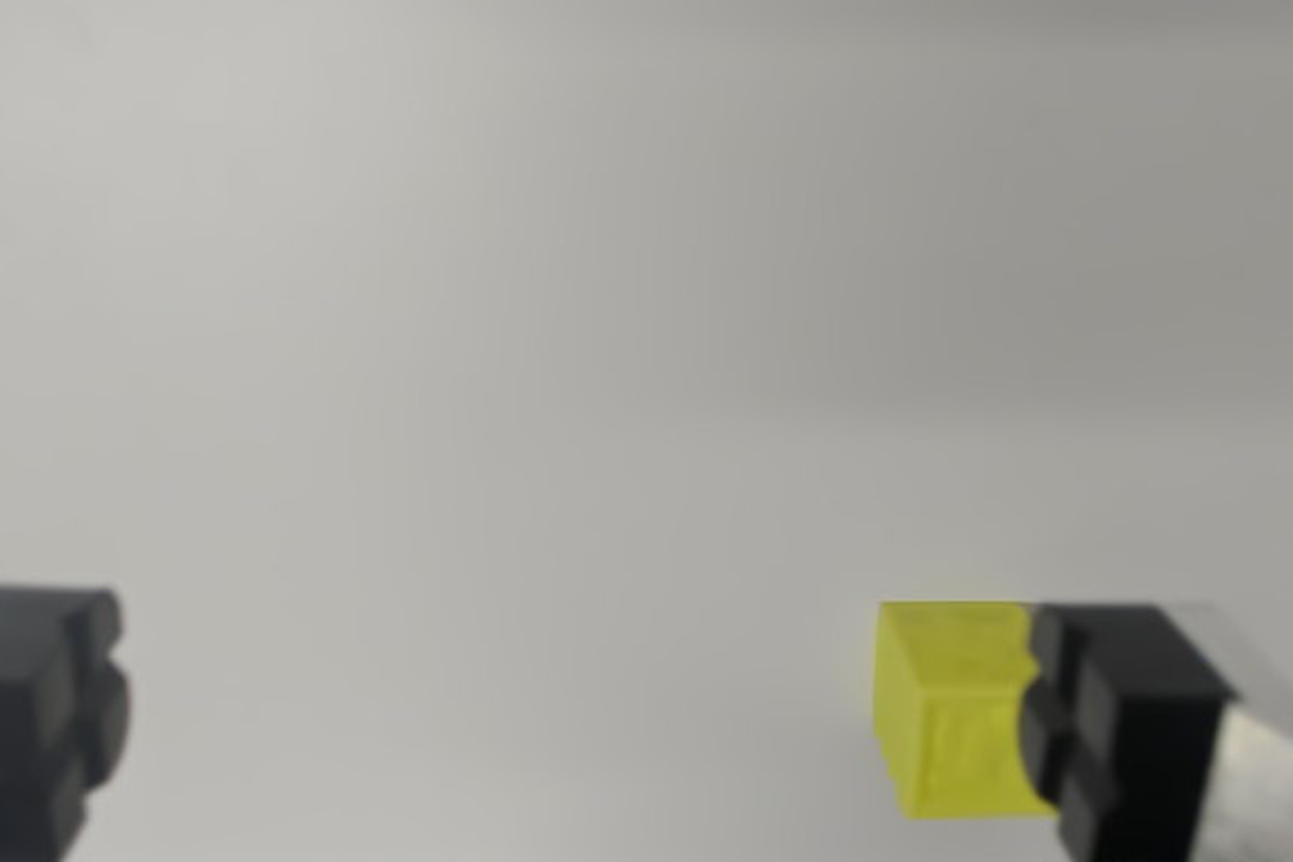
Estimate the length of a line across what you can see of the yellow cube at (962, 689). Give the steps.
True size ≈ 7.5 cm
Edge pixels: (962, 602), (962, 817)
Size in pixels = 817 − 602 = 215 px
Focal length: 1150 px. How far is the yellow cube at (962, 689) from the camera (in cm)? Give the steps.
Depth = focal length × true size / size in pixels = 1150 × 7.5 / 215 = 40.1 cm
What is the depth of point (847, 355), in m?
0.416
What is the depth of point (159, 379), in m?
0.424
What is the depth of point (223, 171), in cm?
40.2
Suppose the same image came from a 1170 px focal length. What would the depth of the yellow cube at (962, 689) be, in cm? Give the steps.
Depth = focal length × true size / size in pixels = 1170 × 7.5 / 215 = 40.8 cm
